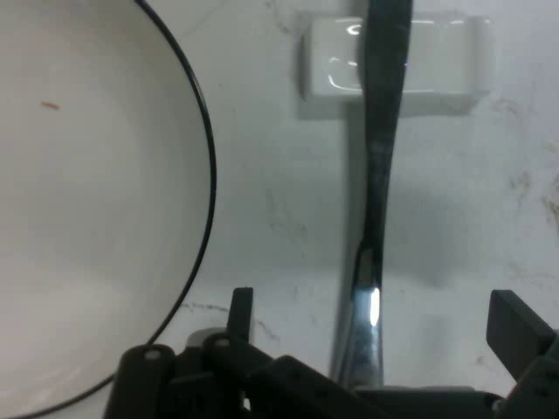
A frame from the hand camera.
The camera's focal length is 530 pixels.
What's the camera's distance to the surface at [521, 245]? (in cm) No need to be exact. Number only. 22
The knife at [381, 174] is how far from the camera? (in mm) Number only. 212
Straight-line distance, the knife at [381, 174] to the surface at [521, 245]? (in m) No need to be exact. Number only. 0.07
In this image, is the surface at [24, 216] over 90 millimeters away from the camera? yes
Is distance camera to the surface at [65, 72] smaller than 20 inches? yes
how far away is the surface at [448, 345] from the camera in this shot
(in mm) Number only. 219
